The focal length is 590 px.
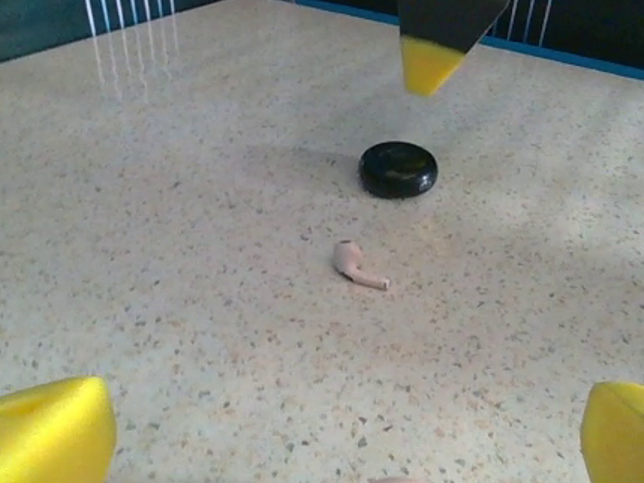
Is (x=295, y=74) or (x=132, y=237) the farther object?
(x=295, y=74)

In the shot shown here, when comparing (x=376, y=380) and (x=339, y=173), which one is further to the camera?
(x=339, y=173)

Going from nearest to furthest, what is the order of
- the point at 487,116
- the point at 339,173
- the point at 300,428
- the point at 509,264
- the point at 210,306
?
the point at 300,428, the point at 210,306, the point at 509,264, the point at 339,173, the point at 487,116

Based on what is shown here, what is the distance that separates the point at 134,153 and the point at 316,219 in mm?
146

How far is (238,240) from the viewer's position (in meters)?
0.32

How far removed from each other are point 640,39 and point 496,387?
0.49 meters

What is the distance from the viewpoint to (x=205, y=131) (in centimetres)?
42.6

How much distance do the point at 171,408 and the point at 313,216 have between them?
0.469 ft

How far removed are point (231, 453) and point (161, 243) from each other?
0.14 meters

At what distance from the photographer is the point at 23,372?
0.24 metres

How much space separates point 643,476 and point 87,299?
25.4 cm

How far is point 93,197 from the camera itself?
1.149 ft

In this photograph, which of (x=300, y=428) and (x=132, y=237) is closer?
(x=300, y=428)

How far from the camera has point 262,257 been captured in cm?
30.9

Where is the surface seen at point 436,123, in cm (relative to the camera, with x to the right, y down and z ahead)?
(8.9, -9.1, 44.5)

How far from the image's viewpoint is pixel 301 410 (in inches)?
9.16

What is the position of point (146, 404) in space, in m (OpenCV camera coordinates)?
(-0.068, 0.063, 0.234)

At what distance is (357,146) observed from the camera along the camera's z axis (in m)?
0.41

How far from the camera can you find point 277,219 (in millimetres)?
335

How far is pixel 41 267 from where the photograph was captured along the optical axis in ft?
0.98

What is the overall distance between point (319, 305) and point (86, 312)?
0.353 feet

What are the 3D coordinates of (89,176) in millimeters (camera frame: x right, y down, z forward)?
(-148, -42, 371)

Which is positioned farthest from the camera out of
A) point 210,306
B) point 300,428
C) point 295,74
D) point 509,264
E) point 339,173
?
point 295,74
